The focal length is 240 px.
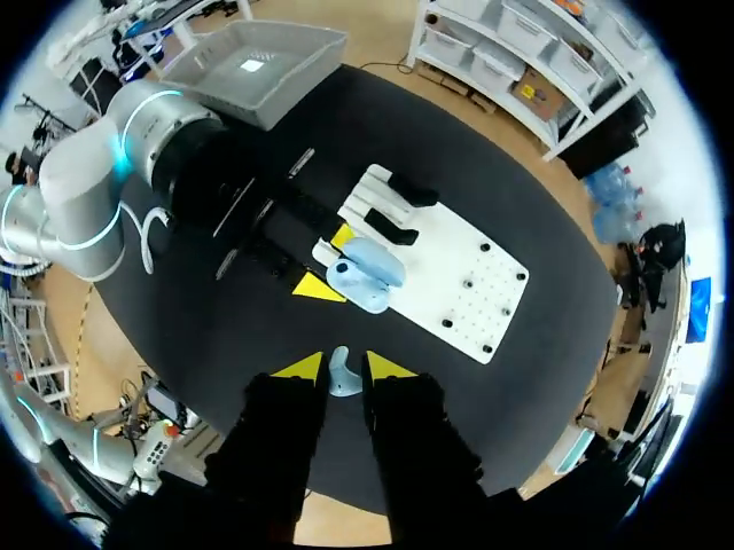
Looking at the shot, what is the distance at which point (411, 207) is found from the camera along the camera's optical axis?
31.5cm

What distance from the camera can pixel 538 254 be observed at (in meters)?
0.319

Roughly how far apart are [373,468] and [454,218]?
1.313 feet

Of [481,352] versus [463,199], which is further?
[463,199]

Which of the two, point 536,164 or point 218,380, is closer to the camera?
point 218,380

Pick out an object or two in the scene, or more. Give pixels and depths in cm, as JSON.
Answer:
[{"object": "case", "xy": [369, 274], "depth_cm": 16.7}, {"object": "earbud", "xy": [342, 371], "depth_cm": 10.1}]

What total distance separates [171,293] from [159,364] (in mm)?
132

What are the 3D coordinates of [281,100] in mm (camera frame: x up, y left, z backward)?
(257, 109, -296)

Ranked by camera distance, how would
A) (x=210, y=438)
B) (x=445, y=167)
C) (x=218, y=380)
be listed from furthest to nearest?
1. (x=210, y=438)
2. (x=445, y=167)
3. (x=218, y=380)

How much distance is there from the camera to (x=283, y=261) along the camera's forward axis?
0.176 m

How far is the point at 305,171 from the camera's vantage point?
327 mm

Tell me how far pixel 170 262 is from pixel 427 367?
416 millimetres

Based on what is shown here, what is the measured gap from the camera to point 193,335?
0.296 meters

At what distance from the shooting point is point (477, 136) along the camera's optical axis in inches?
13.45

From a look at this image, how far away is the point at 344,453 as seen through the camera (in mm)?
285

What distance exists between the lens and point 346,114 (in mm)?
340

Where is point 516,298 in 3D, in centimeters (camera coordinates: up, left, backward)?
(-4.7, -24.7, -30.5)

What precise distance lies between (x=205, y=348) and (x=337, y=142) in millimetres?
366
